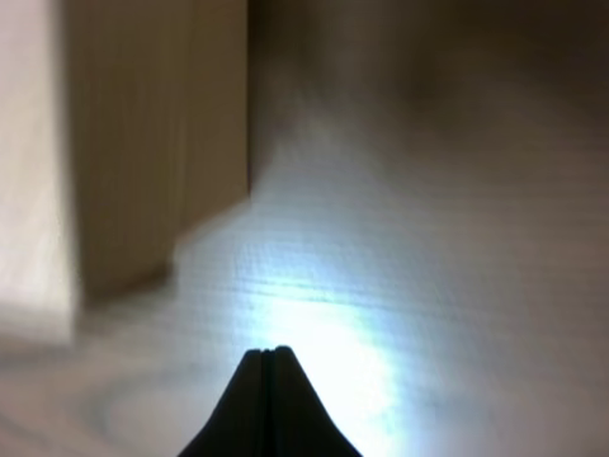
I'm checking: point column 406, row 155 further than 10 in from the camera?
no
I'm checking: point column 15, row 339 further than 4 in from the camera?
yes
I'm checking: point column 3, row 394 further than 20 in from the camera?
no
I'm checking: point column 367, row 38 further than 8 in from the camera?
no
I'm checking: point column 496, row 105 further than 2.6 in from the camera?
yes
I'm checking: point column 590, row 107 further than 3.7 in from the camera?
yes
